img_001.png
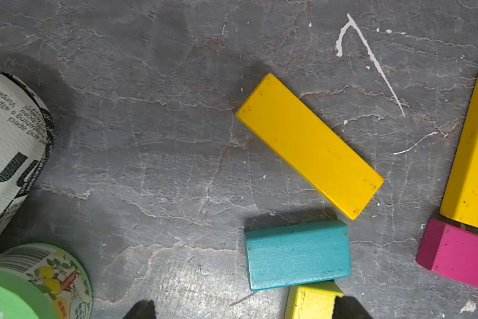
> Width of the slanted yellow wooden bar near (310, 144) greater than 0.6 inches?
Yes
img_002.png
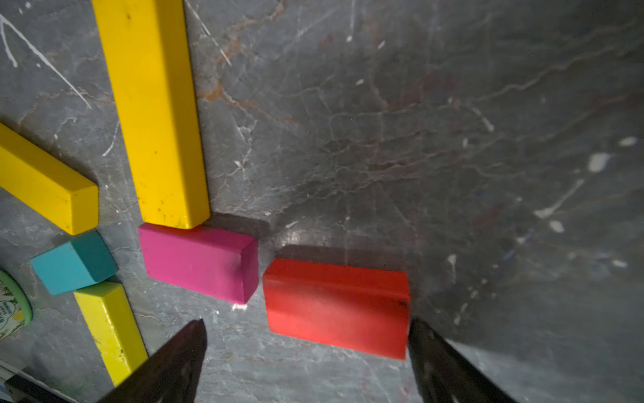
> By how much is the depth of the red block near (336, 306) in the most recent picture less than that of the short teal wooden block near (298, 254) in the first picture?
3.6 inches
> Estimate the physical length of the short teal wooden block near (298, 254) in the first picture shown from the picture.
2.4 inches
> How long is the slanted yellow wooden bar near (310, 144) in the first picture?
3.6 inches
